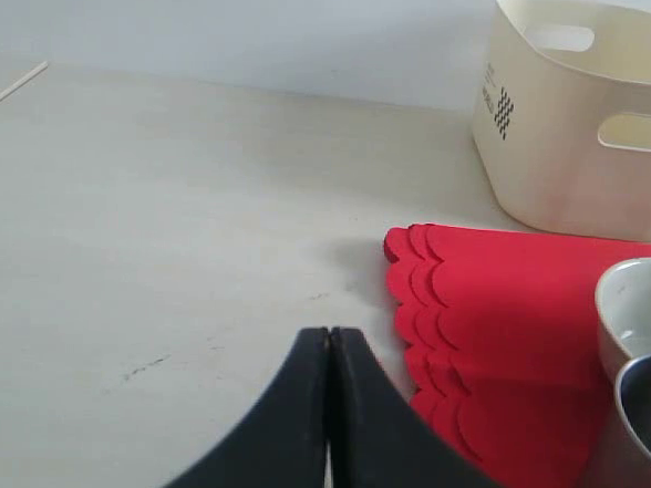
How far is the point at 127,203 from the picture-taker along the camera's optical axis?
45.2cm

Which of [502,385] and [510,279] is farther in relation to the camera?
[510,279]

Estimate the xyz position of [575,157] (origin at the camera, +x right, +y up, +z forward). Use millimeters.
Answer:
(190, 66, 414)

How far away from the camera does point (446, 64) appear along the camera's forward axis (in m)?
0.630

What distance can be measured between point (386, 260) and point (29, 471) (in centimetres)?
26.1

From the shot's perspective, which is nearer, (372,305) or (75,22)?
(372,305)

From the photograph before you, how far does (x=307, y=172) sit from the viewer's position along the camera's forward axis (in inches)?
20.37

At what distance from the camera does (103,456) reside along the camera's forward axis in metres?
0.281

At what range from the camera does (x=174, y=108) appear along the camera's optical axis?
0.597 m

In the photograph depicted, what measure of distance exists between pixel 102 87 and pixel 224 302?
384mm

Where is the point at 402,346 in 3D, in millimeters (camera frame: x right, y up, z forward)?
(49, -66, 351)

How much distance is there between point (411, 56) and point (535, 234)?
0.296m

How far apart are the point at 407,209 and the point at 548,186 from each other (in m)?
0.116

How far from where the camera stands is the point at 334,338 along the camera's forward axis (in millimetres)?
110

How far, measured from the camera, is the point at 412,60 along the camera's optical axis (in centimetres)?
62.9

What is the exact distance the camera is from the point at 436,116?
64.1 cm

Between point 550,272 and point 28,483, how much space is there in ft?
1.127

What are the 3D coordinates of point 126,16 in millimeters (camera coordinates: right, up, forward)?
(-228, 262, 624)

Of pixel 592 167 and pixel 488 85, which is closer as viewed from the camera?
pixel 592 167

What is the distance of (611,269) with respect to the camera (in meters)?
0.318

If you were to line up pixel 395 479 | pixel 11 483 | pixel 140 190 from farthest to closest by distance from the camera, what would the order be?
pixel 140 190 → pixel 11 483 → pixel 395 479

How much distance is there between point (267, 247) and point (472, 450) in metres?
0.209

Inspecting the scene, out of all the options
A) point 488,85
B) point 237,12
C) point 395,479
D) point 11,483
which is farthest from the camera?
point 237,12
